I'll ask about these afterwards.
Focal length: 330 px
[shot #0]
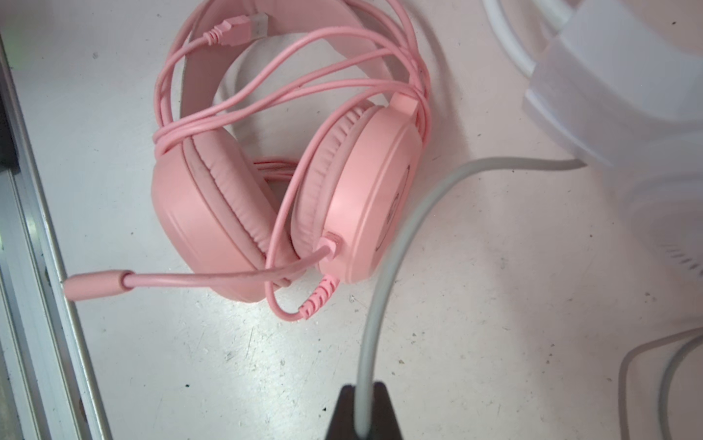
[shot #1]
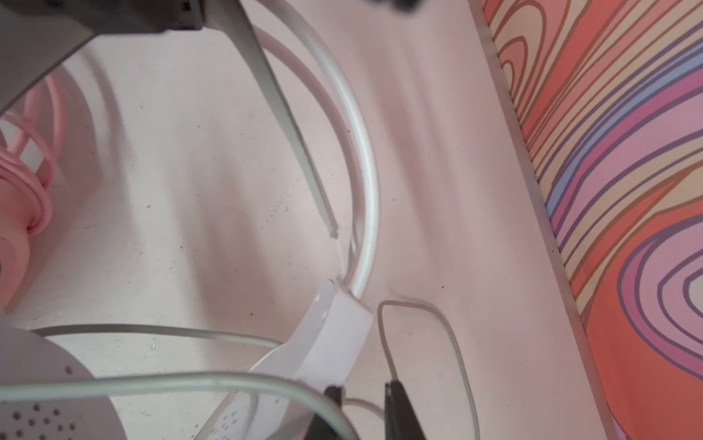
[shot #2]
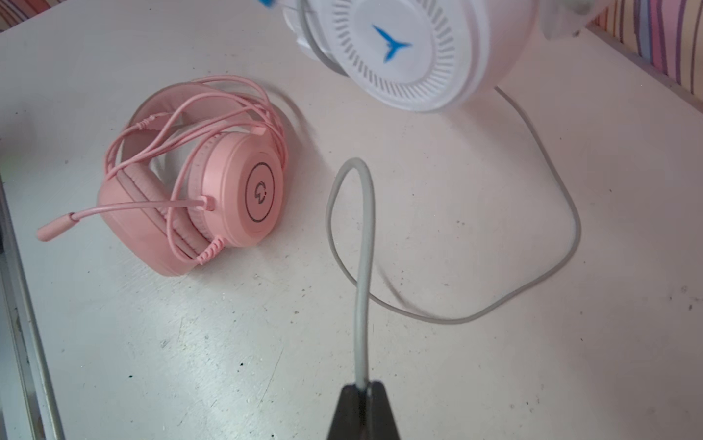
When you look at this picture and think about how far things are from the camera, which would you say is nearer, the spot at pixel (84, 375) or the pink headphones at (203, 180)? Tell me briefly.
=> The pink headphones at (203, 180) is the nearer one.
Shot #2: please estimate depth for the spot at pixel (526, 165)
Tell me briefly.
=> Estimated at 13.8 inches.
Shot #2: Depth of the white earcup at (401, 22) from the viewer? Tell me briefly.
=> About 5.0 inches from the camera.
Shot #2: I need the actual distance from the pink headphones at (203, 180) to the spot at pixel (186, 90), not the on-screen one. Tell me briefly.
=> Somewhere around 6.6 inches.
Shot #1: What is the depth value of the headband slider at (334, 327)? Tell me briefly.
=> That's 5.1 inches.
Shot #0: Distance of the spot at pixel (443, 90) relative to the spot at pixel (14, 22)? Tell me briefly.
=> They're about 14.7 inches apart.
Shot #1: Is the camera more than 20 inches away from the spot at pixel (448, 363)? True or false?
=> False.
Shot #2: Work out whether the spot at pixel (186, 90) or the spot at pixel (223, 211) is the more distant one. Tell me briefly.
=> the spot at pixel (186, 90)
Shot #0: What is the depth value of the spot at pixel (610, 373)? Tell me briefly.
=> Approximately 9.0 inches.
